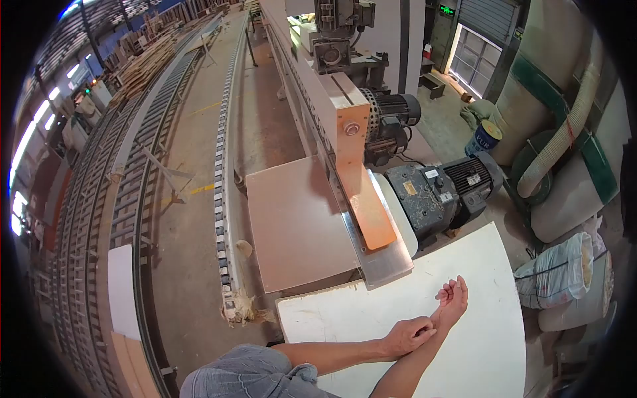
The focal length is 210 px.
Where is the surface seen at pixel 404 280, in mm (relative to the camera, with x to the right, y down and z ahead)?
(216, 246, 486)

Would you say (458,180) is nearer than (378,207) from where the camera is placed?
No

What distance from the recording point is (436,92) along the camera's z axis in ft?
7.981

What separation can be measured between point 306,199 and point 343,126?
0.812ft

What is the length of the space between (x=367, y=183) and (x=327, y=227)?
0.564ft

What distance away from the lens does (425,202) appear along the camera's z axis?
0.602 meters

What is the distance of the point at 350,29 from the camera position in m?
0.408

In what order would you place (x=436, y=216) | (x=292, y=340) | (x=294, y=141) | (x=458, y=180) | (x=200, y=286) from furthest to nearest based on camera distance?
(x=294, y=141) → (x=200, y=286) → (x=458, y=180) → (x=436, y=216) → (x=292, y=340)

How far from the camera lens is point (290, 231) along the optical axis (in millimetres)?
550

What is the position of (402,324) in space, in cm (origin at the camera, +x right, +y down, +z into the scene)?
(18.9, 32.5, 39.1)

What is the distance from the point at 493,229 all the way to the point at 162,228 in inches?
100.23

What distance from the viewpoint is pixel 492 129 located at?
4.993 feet

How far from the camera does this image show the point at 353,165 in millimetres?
596

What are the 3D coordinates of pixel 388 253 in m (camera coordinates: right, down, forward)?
(0.169, 0.168, 0.510)

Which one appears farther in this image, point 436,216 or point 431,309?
point 436,216

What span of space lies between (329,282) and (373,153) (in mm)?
479

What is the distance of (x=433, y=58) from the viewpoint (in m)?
2.968

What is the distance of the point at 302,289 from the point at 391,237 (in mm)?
268

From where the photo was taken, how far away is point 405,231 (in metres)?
0.542

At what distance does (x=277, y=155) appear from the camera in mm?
1865

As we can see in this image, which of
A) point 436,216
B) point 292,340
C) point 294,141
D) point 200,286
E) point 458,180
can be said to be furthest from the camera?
point 294,141

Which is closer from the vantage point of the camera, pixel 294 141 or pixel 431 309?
pixel 431 309

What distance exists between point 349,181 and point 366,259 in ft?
0.731
